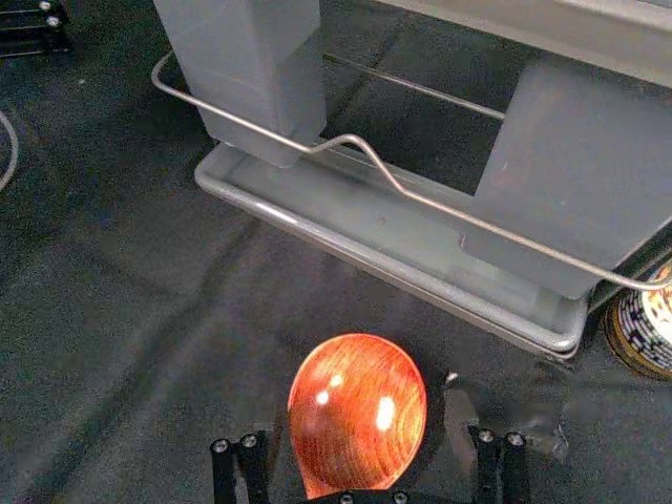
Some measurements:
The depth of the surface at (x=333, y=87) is 32 cm.
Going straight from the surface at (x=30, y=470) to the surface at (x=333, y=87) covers 30 cm.
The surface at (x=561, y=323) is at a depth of 20 cm.
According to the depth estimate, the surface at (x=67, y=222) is 26 cm from the camera.
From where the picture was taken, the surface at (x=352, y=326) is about 23 cm away.
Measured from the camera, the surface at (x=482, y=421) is 20 cm away.
